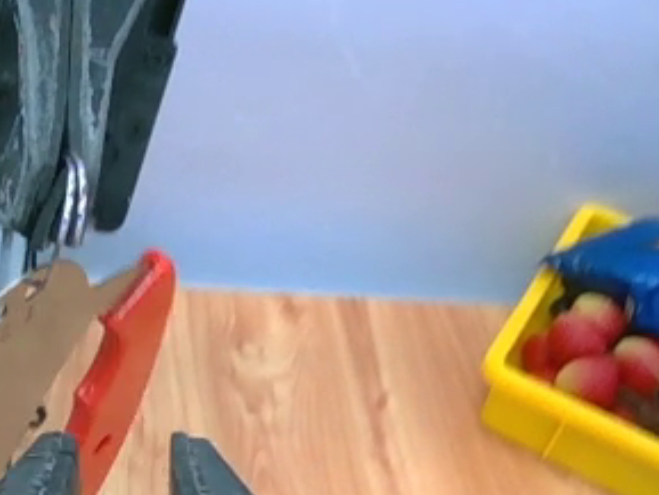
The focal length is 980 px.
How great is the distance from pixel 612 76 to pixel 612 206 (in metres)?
0.122

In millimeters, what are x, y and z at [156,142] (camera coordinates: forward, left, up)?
(741, 133, 79)

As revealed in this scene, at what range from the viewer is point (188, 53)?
699 mm

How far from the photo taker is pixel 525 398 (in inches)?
26.33

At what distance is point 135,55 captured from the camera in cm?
23.2

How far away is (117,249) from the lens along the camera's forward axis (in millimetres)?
794

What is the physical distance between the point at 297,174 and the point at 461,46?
14.9 centimetres

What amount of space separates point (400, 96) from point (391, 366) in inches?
7.79

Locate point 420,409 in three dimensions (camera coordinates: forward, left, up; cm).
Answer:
(71.2, -6.1, -11.6)

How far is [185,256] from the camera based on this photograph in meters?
0.810

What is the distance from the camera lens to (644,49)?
0.771 m

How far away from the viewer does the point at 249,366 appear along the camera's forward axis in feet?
2.323

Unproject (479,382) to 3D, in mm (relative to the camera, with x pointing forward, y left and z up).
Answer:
(751, -107, -101)

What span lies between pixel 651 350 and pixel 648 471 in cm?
8.7

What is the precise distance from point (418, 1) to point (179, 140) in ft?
0.634

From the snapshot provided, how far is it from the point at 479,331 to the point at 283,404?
7.39 inches

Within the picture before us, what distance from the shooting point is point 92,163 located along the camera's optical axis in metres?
0.166

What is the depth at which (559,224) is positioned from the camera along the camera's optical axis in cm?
86.1
